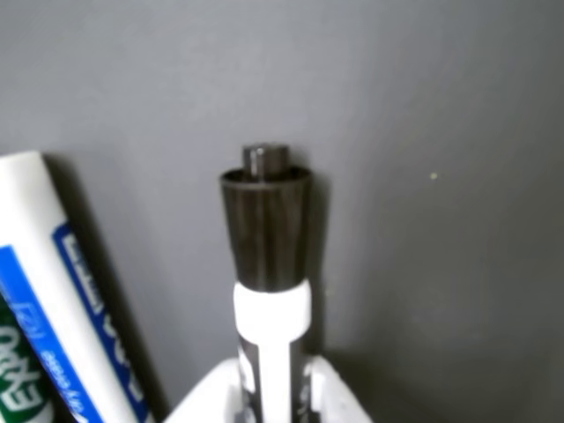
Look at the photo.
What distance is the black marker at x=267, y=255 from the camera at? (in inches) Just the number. 2.3
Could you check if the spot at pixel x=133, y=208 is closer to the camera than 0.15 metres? Yes
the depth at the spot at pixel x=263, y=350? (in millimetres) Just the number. 66
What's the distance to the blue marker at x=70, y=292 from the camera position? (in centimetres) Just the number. 7.6
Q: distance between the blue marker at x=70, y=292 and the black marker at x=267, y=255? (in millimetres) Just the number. 53
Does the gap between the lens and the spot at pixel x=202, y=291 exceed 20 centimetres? No
